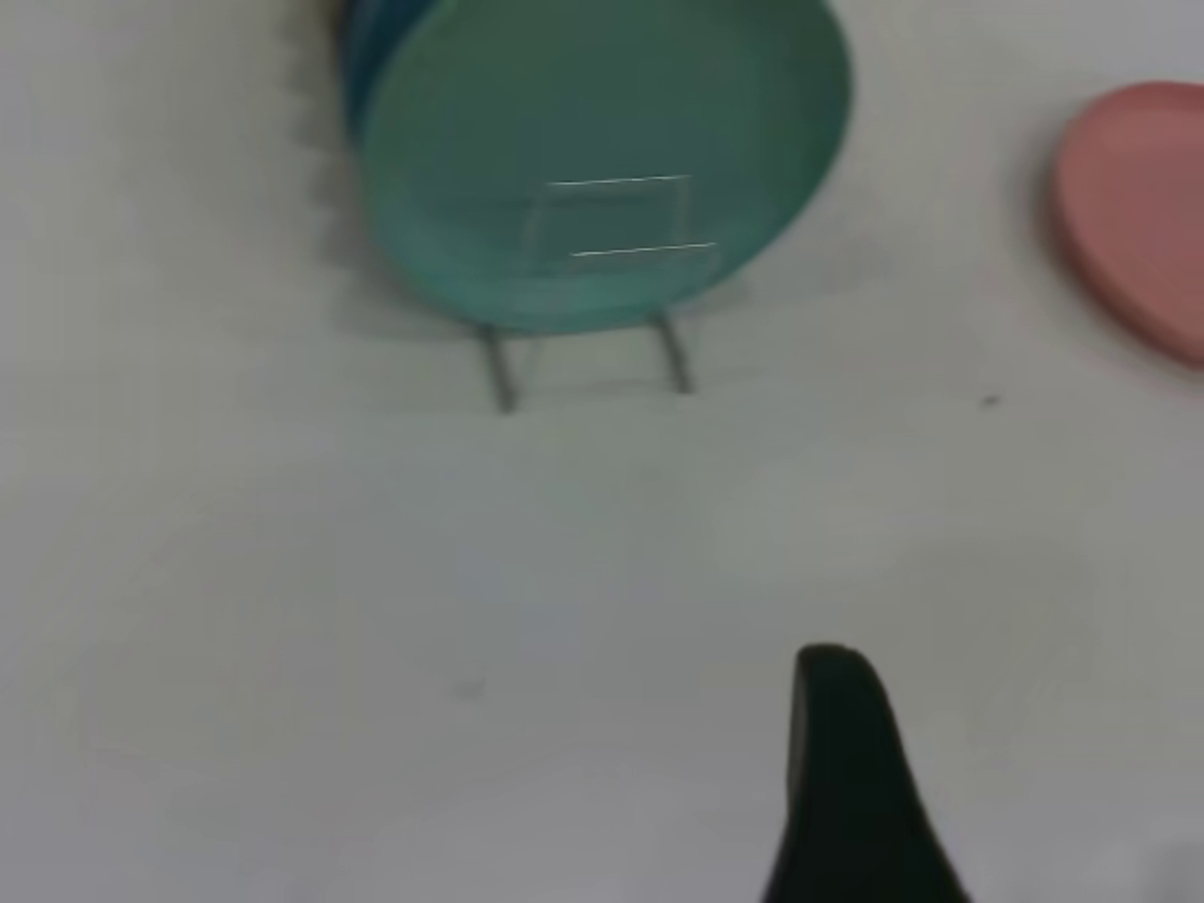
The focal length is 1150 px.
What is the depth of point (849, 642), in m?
0.48
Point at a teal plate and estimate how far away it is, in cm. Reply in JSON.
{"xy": [578, 160], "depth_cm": 47.6}
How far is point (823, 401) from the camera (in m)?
0.54
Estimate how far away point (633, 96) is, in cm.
45.5
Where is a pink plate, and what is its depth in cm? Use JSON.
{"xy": [1131, 158], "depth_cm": 65.1}
